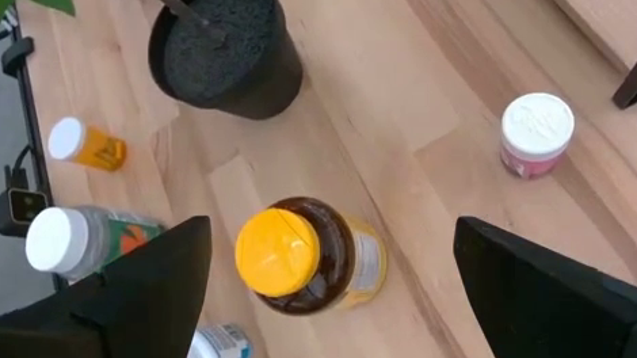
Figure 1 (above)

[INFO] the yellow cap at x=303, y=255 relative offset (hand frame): Left by 1cm, down by 8cm and forward by 11cm
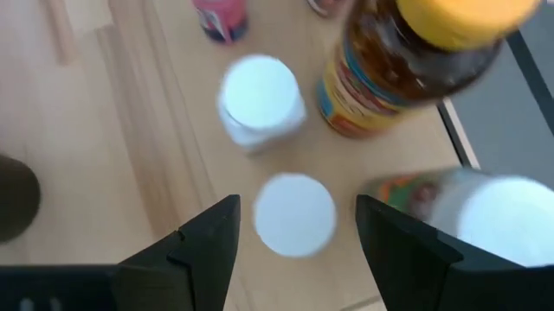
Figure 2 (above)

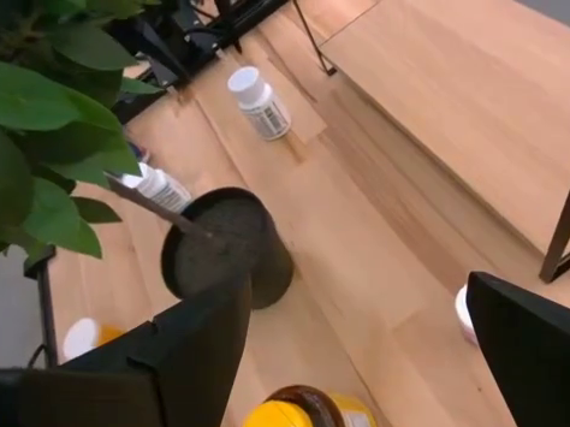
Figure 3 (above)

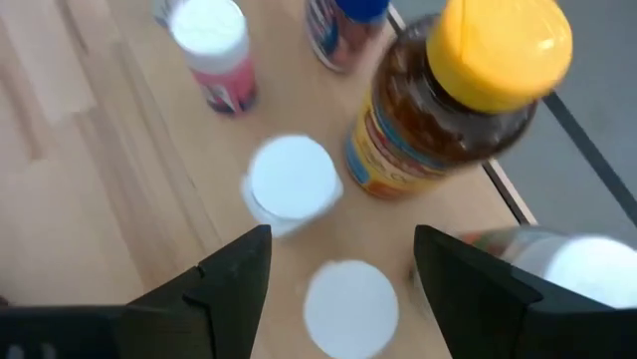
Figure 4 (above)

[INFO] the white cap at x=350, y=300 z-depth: 16cm
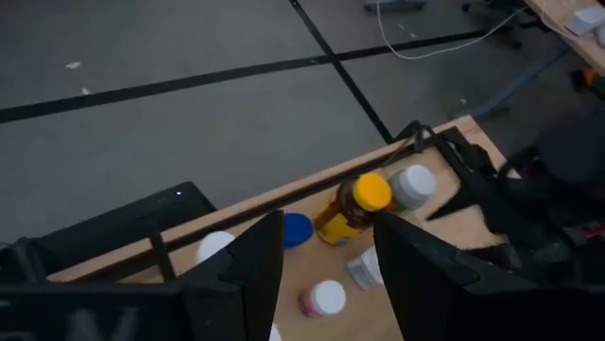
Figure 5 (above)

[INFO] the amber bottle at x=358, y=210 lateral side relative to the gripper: Right
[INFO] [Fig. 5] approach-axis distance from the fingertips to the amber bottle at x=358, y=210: 25cm
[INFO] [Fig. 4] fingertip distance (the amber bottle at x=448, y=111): 7cm
